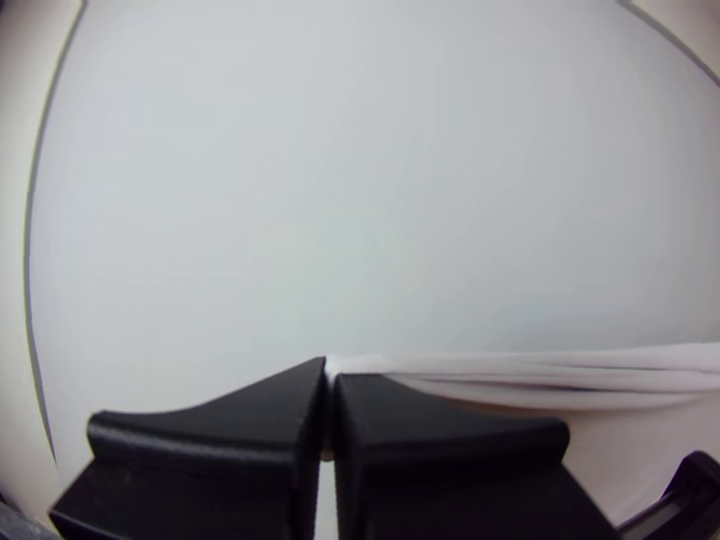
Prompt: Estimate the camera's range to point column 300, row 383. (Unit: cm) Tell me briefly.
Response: About 7.6 cm.

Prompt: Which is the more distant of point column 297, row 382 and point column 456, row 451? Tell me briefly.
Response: That's point column 297, row 382.

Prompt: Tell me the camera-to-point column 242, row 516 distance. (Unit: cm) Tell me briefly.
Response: Somewhere near 3.2 cm.

